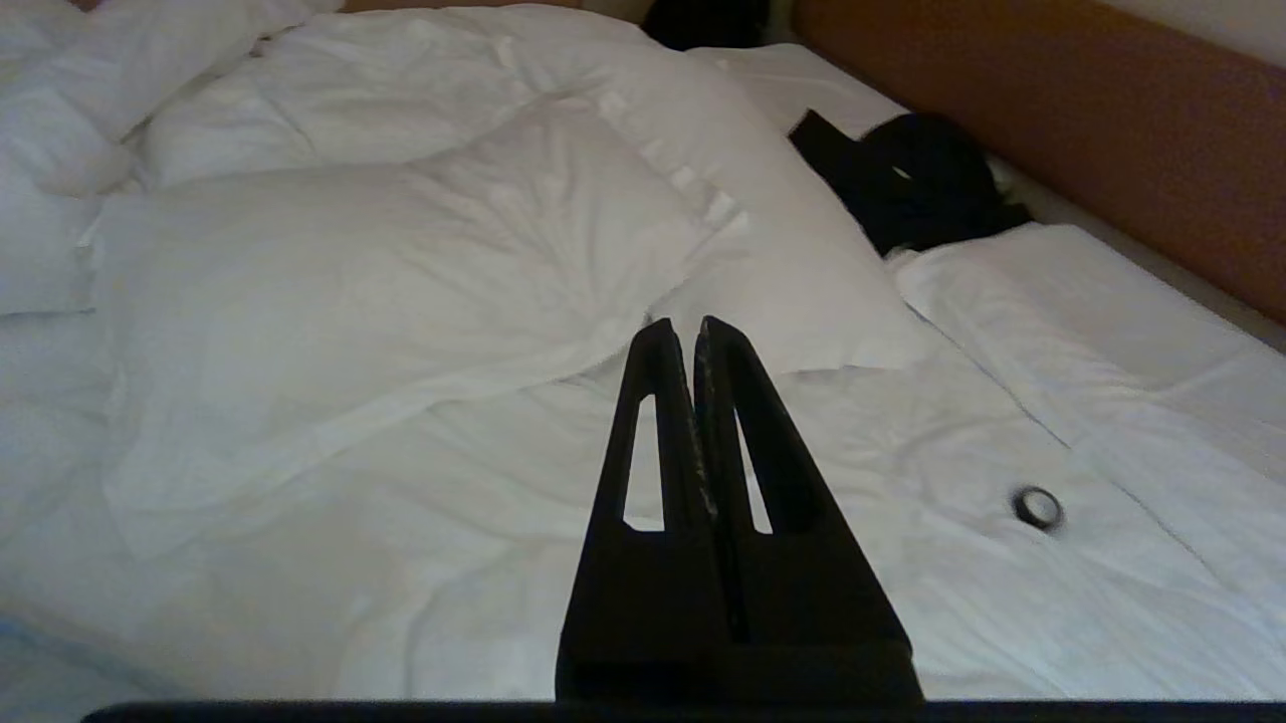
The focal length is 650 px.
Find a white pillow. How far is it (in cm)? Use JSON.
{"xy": [342, 294], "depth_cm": 69.6}
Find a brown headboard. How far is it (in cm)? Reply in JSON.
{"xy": [1122, 108], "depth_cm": 113.6}
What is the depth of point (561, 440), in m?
0.77
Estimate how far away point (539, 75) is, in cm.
108.1
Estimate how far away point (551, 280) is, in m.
0.81
